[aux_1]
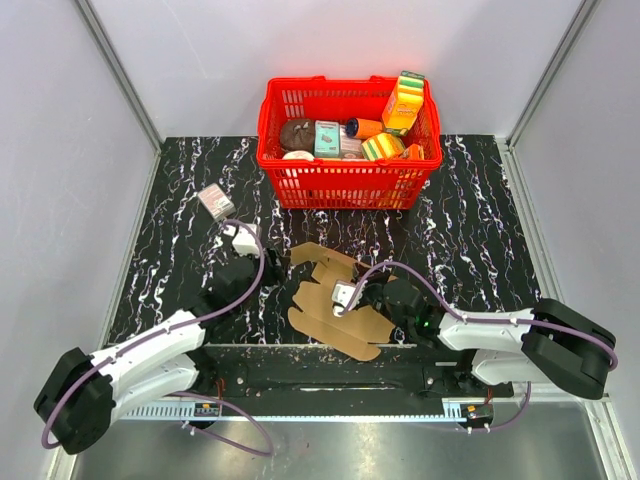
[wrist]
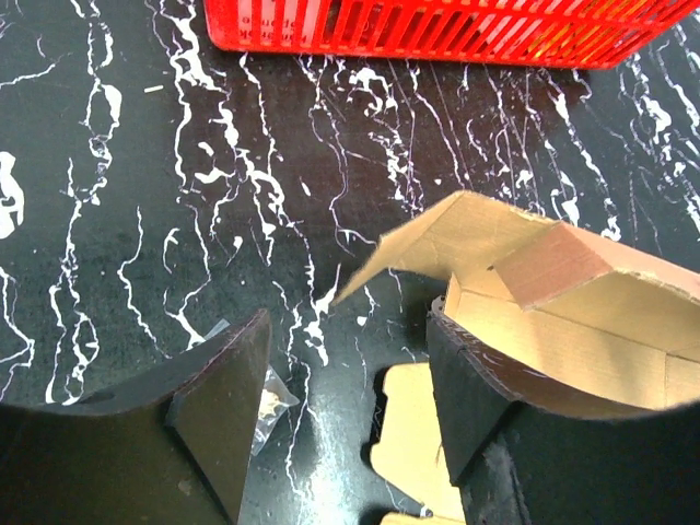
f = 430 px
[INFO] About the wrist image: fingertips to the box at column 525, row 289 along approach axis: 4.4 cm.
